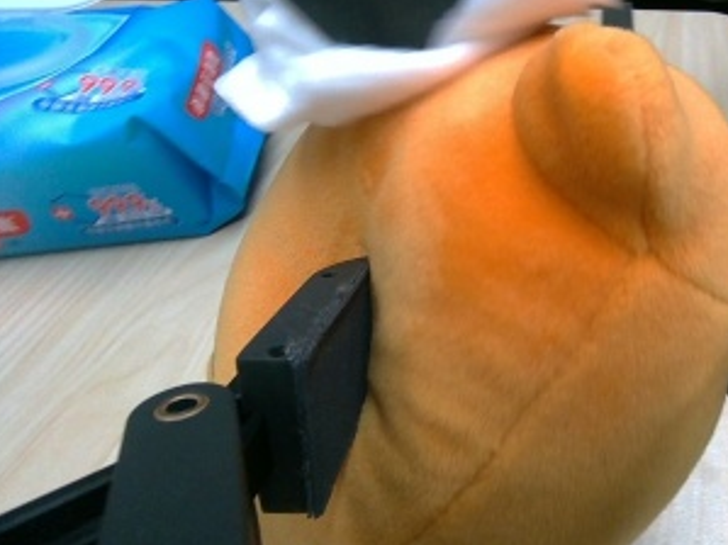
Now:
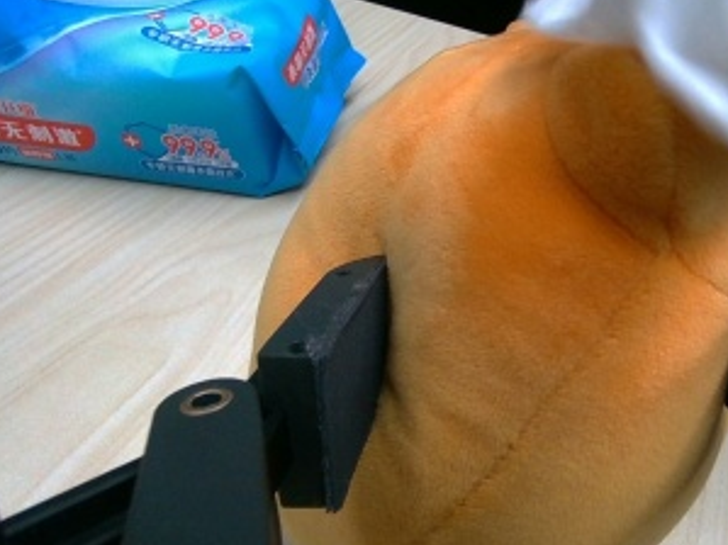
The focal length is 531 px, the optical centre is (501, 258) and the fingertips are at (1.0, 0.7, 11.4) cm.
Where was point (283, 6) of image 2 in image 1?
[176, 39]
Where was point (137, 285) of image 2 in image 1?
[99, 352]
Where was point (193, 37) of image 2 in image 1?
[87, 97]
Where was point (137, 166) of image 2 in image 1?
[78, 235]
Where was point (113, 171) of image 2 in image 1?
[59, 245]
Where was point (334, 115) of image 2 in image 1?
[262, 135]
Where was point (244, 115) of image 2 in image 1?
[157, 162]
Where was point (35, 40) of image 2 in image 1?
out of view
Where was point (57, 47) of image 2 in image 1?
out of view
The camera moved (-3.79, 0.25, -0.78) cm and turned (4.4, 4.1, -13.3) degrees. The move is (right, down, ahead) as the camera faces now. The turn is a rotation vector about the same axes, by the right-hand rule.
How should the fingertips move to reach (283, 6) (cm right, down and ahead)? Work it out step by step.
In image 1: (176, 39)
Lens distortion: small
Without the rotation = (176, 39) rotated by (-4.4, -4.1, 13.3) degrees = (190, 4)
Shift in x = 190 - 283 = -93 px
Pixels from centre = 190 - 501 = -311 px
Depth = (focal length * move right - pixels from centre * move ahead) / shift = (531 * (-3.79) - (-311) * (-0.78)) / (-93) = (-2012.49 - 242.58) / (-93) = -2255.07 / (-93) = 24.2 cm
Right of the camera = (x - centre x) * depth / focal length = (283 - 501) * 24.2 / 531 = -9.9 cm
Down from the camera = (y - centre y) * depth / focal length = (6 - 258) * 24.2 / 531 = -11.5 cm
From the fingertips = (right, down, depth) - fingertips = (-9.9, -11.5, 24.2) - (1.0, 0.7, 11.4) = (-10.9, -12.2, 12.8) cm
Between the fingers? no
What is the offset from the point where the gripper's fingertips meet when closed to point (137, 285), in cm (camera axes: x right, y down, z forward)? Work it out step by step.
In image 1: (99, 352)
Lens distortion: small
Without the rotation = (99, 352) rotated by (-4.4, -4.1, 13.3) degrees = (14, 294)
Shift in x = 14 - 137 = -123 px
Pixels from centre = 14 - 501 = -487 px
Depth = (focal length * move right - pixels from centre * move ahead) / shift = (531 * (-3.79) - (-487) * (-0.78)) / (-123) = (-2012.49 - 379.86) / (-123) = -2392.35 / (-123) = 19.4 cm
Right of the camera: about -13.5 cm
Down from the camera: about 1.0 cm
From the fingertips = (right, down, depth) - fingertips = (-13.5, 1.0, 19.4) - (1.0, 0.7, 11.4) = (-14.5, 0.3, 8.0) cm
Between the fingers? no
